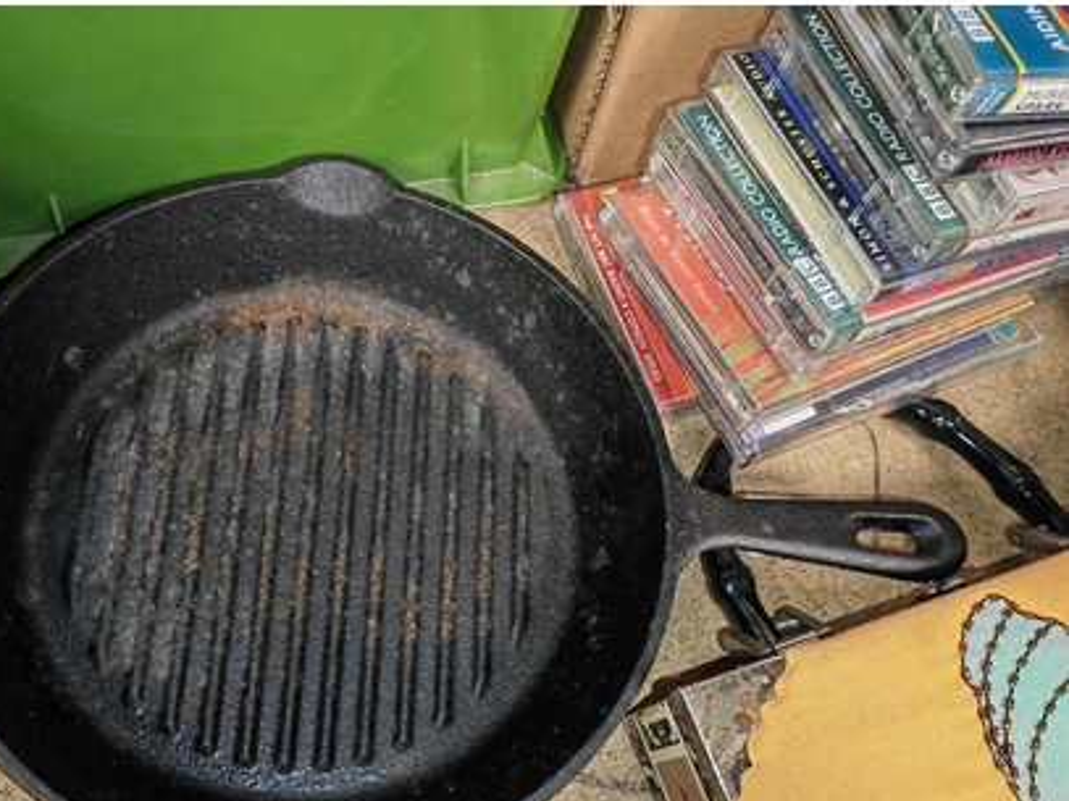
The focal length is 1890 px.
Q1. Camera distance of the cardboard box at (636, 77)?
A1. 74.8 cm

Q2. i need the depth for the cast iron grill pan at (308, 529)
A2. 71.7 cm

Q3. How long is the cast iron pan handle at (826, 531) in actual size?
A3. 10.4 cm

